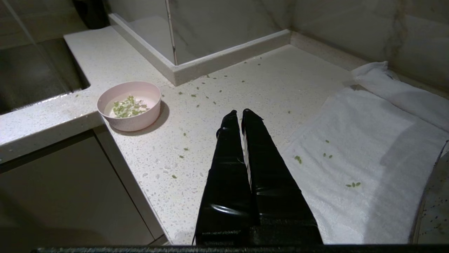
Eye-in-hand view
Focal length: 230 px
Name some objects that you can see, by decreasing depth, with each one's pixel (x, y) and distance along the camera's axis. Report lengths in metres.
1. pink bowl: [150, 94]; 0.483 m
2. white towel: [362, 166]; 0.374 m

